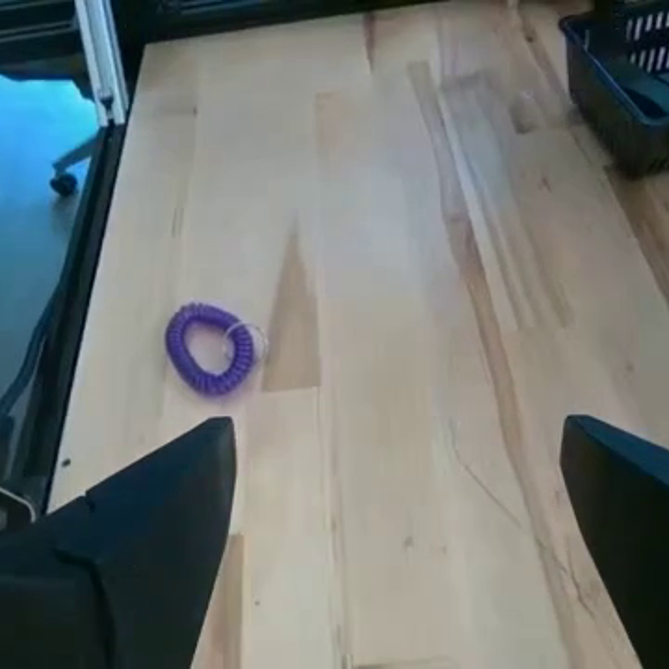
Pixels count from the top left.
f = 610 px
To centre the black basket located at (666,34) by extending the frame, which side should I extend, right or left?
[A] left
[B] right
B
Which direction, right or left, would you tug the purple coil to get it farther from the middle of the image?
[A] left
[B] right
A
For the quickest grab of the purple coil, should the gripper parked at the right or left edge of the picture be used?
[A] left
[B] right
A
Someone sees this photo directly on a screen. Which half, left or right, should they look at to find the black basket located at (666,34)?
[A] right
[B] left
A
